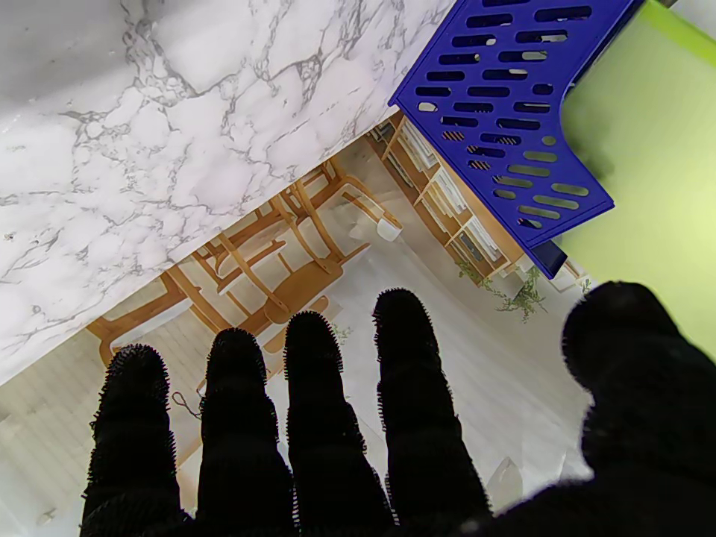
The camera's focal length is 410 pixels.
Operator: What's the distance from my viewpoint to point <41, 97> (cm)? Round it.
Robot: 15 centimeters
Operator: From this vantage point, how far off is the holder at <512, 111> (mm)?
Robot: 433 millimeters
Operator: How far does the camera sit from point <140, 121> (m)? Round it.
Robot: 0.21 meters
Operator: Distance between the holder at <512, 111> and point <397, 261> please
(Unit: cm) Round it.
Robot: 42 centimeters
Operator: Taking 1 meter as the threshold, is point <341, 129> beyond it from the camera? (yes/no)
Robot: no
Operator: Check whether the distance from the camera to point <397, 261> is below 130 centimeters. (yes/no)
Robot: yes
